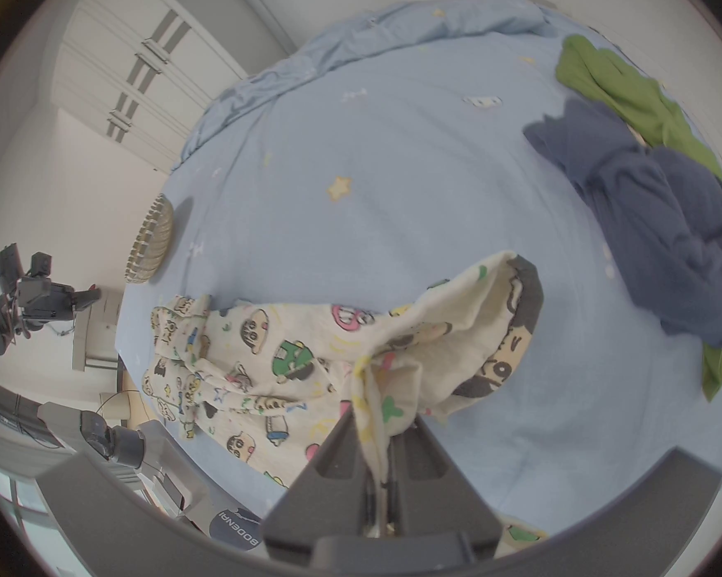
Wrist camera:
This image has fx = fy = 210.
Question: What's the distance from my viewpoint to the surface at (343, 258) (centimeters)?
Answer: ~21.7 centimeters

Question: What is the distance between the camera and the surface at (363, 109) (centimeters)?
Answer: ~28.2 centimeters

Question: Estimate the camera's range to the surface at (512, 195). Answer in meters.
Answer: ~0.160 meters

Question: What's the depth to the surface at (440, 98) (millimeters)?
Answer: ~228 millimeters

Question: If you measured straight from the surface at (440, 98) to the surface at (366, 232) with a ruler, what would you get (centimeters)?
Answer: ~23.9 centimeters

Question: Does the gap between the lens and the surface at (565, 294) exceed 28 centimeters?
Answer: No

